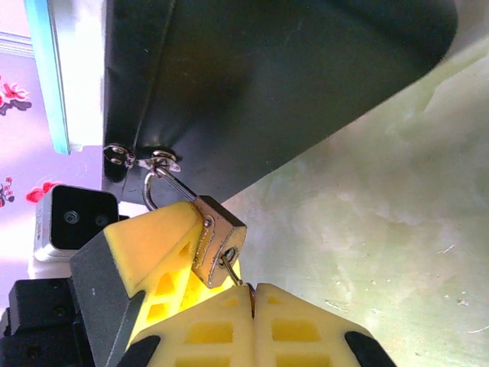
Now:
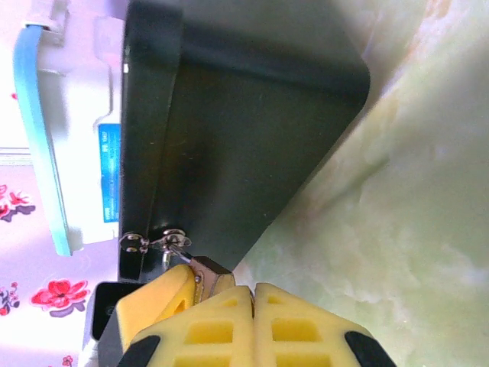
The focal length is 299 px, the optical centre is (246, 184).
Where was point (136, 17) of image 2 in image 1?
out of view
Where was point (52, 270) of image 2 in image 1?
[48, 170]
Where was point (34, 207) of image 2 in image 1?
[30, 104]
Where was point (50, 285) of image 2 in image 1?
[45, 186]
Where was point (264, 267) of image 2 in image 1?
[279, 184]
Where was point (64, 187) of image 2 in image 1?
[65, 75]
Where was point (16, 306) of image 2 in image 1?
[11, 200]
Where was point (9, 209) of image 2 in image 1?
[3, 101]
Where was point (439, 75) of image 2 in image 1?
out of view
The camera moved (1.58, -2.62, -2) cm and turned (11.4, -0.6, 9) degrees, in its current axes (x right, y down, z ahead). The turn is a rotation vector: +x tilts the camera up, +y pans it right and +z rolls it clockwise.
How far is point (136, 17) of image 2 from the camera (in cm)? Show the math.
Same point in image 1: out of view, so can't triangulate
Depth ≈ 8.4 cm
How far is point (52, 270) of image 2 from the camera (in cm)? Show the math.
Same point in image 1: (48, 170)
Lens distortion: small
Without the rotation = (48, 170) rotated by (-11.4, 0.6, -9) degrees = (53, 261)
Shift in y = 261 - 270 = -9 px, too small to triangulate
Depth ≈ 71.9 cm
